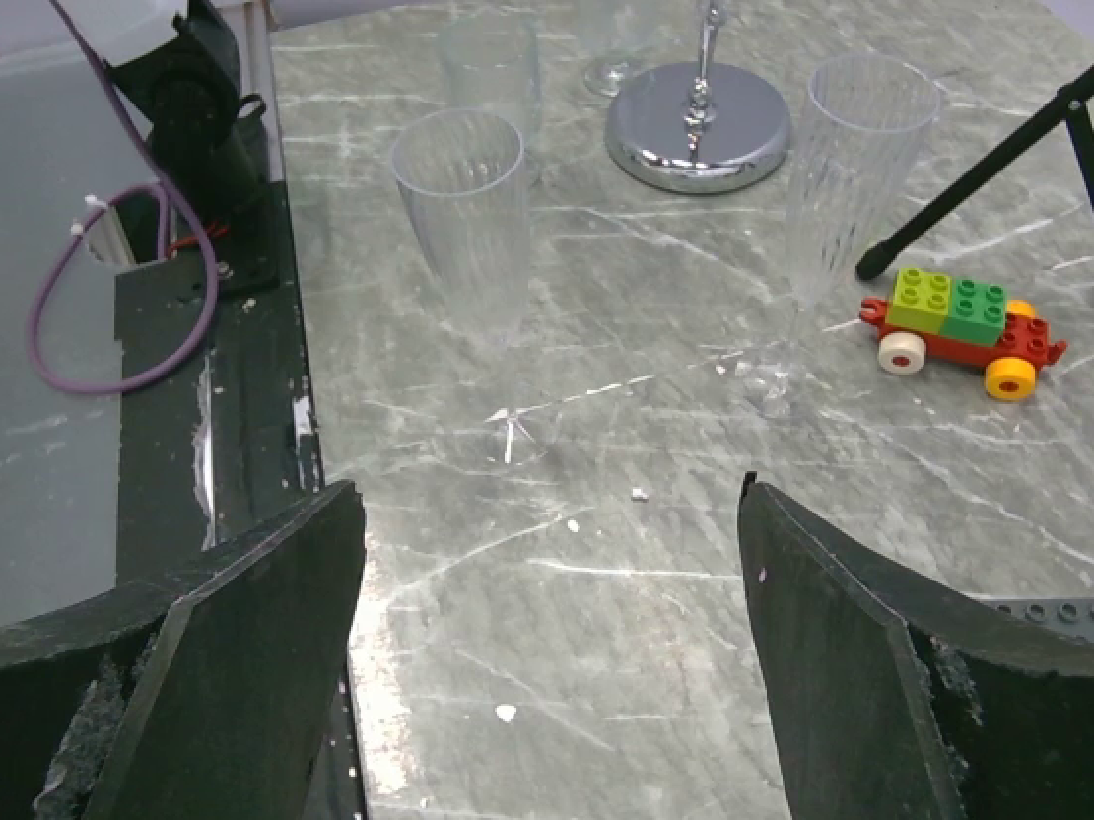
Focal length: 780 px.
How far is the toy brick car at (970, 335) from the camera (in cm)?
45.7
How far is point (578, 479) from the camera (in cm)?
45.6
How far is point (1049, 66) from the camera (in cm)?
66.4
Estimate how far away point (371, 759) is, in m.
0.38
